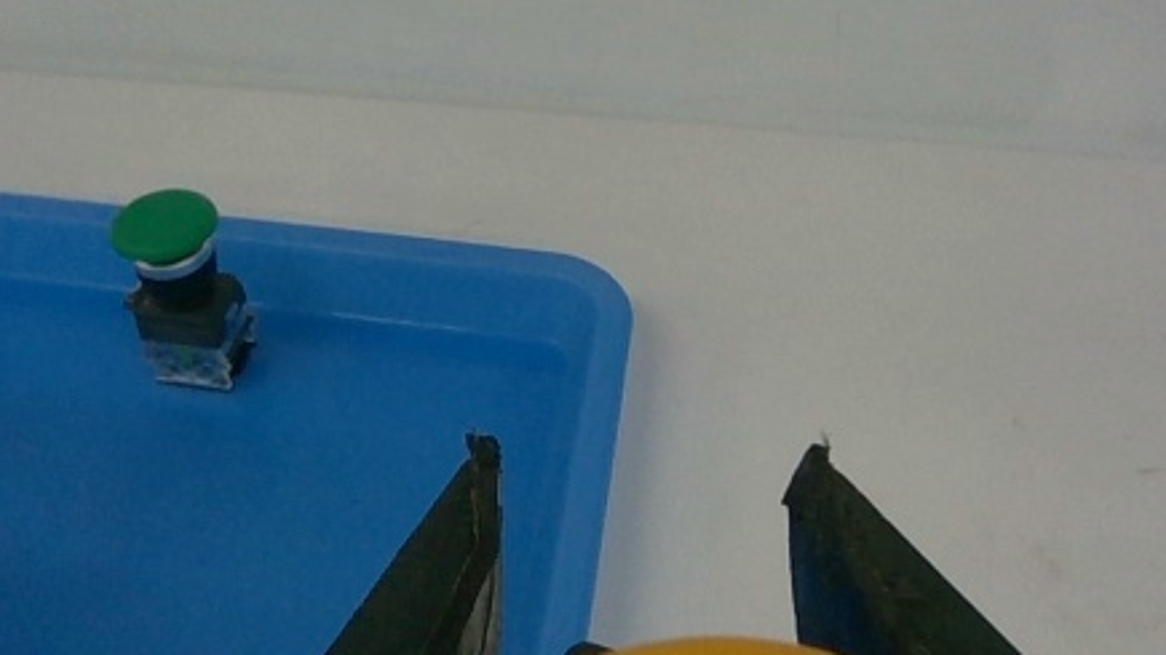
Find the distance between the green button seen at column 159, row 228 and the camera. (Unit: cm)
around 37.8 cm
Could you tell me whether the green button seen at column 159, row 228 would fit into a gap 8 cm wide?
yep
